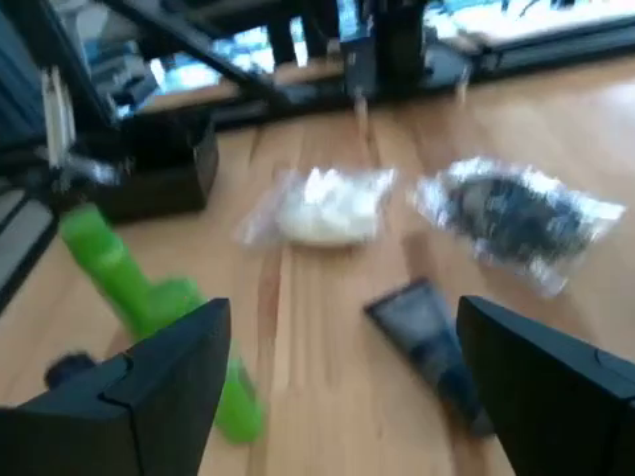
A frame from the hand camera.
- Relative to where the hand is now, is the navy tube seen at (429, 336) left or right? Tell me briefly.
- It's right for the navy tube seen at (429, 336).
- Measured only along the gripper's pointing direction, how far away from the fingertips is the white soft packet seen at (330, 205)? Tell me briefly.
- 20.3 cm from the fingertips.
- Along the direction of approach, how far does the navy tube seen at (429, 336) lie ahead of the tips? Tell me briefly.
- Still 9.6 cm.
- Per the end effector's camera, does it need to go up or down to point at the navy tube seen at (429, 336)? Tell me briefly.
- I'd say down.
